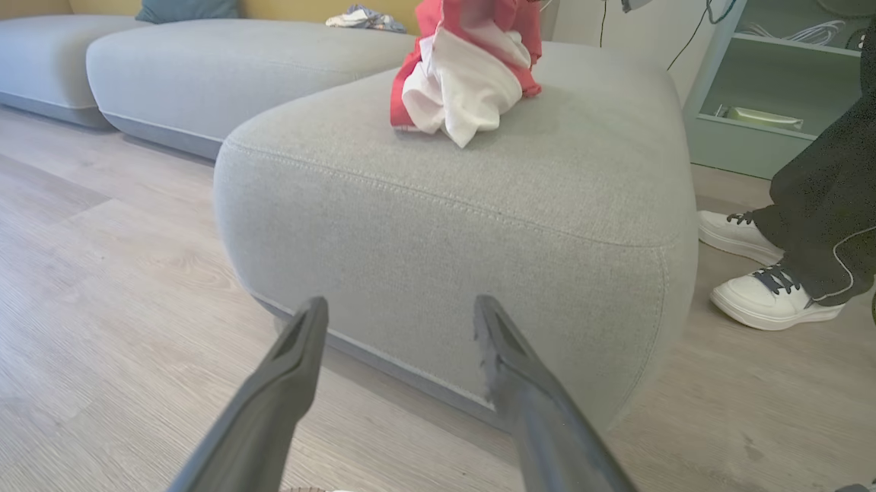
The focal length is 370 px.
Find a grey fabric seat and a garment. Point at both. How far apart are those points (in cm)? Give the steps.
Grey fabric seat: pixel (388, 221), depth: about 35.9 cm
Garment: pixel (463, 80), depth: about 34.6 cm
Gap across the image: about 14.8 cm
Depth gap = 35.9 - 34.6 = 1.3 cm
Distance = sqrt(gap across the image^2 + depth gap^2) = sqrt(14.8^2 + 1.3^2) = 14.9 cm
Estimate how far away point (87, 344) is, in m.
0.61
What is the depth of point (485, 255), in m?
0.32
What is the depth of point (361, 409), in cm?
53.6
